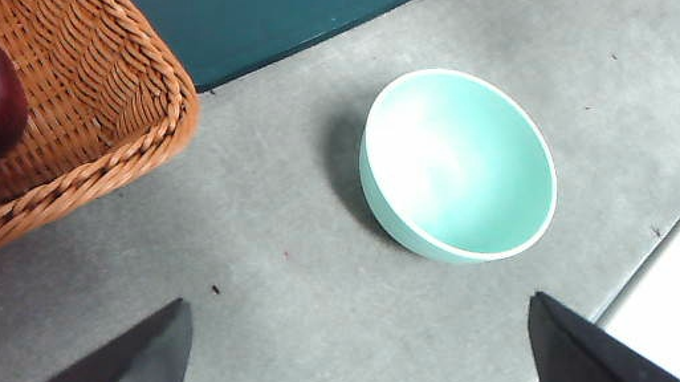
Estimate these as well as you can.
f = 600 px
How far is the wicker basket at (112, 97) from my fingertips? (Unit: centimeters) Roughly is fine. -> approx. 24 centimeters
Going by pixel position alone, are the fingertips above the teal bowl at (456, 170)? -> no
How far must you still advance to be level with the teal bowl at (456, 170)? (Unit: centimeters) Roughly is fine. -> approx. 28 centimeters
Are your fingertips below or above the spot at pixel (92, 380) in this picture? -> above
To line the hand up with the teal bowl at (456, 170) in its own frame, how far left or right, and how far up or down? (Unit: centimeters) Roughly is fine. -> 6 centimeters right / 7 centimeters down
